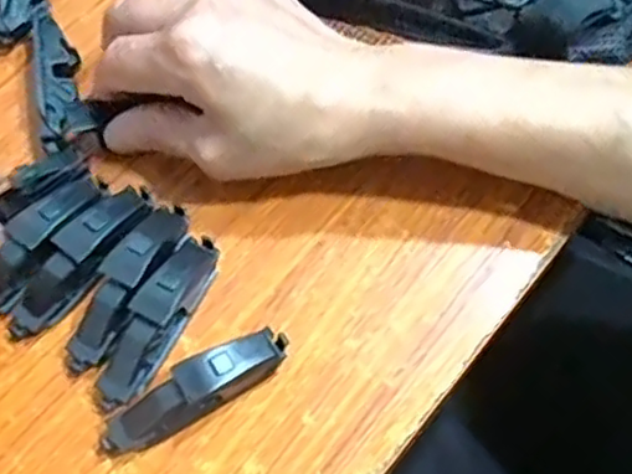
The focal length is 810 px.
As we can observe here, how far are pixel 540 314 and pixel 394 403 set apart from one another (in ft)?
0.602

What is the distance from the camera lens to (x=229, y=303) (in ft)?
1.169

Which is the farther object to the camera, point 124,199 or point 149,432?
point 124,199

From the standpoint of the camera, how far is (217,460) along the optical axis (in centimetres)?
32.9

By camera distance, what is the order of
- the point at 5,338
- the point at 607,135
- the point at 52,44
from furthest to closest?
the point at 52,44
the point at 5,338
the point at 607,135

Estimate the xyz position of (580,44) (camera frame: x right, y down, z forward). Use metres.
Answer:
(0.125, -0.091, 0.379)

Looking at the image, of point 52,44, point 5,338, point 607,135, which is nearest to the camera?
point 607,135

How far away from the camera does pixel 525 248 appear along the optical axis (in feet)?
1.187

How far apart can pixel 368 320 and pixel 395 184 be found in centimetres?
6.6

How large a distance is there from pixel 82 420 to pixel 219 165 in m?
0.119

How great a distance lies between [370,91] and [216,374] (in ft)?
0.425

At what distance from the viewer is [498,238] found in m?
0.367

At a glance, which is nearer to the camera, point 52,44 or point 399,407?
point 399,407

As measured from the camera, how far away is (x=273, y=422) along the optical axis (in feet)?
1.095

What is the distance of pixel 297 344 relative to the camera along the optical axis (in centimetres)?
34.7

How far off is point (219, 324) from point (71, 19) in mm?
190

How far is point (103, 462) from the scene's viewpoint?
33.1 cm

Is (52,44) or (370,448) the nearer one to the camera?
(370,448)

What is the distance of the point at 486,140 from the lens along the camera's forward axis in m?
0.332

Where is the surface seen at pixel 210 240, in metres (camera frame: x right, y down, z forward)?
(-0.047, 0.001, 0.366)

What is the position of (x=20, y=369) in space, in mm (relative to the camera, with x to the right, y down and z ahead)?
(-124, 56, 349)

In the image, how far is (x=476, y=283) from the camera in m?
0.357

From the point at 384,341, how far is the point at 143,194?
0.128 metres
